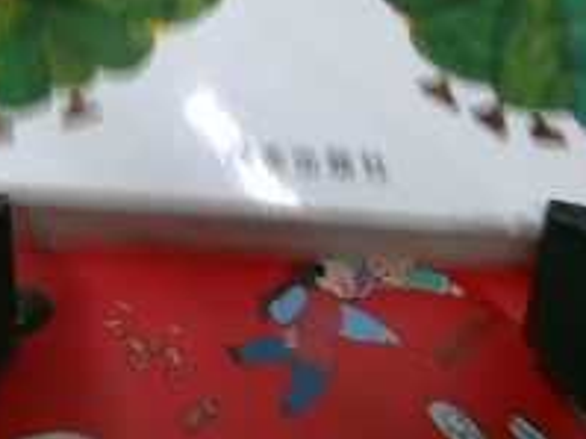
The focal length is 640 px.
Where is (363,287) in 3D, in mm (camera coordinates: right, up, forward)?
(11, -11, 109)

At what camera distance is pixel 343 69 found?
0.100 m

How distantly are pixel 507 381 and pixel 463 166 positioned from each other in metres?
0.034

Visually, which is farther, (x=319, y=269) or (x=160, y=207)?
(x=319, y=269)

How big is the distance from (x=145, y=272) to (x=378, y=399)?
0.041m

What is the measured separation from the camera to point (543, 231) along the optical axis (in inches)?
3.44

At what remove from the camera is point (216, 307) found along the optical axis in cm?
10.3

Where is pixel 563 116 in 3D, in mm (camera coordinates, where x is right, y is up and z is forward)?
(40, 16, 101)

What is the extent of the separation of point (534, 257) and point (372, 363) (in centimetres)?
2.8

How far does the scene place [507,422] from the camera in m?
0.100

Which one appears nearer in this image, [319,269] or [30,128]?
[30,128]

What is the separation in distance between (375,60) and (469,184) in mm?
25

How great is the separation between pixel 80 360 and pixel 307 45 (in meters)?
0.061

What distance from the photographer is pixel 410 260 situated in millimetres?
111

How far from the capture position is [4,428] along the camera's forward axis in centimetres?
9.0

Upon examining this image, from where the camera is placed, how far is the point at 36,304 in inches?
3.93

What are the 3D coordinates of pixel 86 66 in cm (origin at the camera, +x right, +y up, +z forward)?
(-3.2, 2.4, 9.4)

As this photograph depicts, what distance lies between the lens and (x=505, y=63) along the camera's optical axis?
0.105m

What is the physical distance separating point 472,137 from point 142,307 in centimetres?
5.7

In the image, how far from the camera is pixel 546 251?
87mm
